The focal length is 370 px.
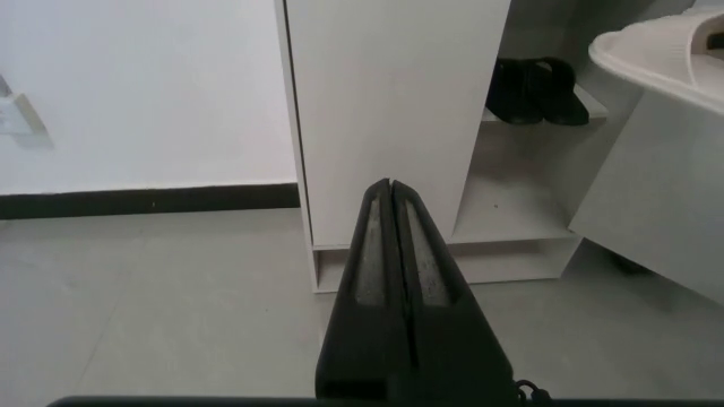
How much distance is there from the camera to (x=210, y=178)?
3.069 ft

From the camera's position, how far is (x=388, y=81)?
499mm

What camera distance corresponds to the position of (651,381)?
694 millimetres

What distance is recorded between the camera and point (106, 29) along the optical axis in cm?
70.2

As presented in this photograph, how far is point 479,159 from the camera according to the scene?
35.87 inches

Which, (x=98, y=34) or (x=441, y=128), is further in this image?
(x=98, y=34)

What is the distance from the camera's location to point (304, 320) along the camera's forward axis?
0.777 metres

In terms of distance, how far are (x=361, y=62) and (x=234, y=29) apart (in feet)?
1.253

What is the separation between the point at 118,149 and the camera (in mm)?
865

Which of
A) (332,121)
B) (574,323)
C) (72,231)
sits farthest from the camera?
(72,231)

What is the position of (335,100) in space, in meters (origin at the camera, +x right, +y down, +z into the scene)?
(-0.032, -0.149, 0.507)

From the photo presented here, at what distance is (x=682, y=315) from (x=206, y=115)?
45.20 inches

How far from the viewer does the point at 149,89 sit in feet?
2.566

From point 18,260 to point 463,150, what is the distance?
1047 mm

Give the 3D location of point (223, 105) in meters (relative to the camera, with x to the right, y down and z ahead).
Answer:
(-0.301, -0.228, 0.816)

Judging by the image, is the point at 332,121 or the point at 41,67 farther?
the point at 41,67

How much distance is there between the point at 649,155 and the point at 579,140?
0.517 ft

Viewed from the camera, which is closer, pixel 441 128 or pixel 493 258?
pixel 441 128

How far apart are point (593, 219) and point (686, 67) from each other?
0.453m

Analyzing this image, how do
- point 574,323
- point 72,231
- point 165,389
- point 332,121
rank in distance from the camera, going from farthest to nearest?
point 72,231 → point 574,323 → point 165,389 → point 332,121

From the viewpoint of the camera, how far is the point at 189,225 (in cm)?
95.6

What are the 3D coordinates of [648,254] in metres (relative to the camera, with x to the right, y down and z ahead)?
(0.531, 0.086, 0.664)

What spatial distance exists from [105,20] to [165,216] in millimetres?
474
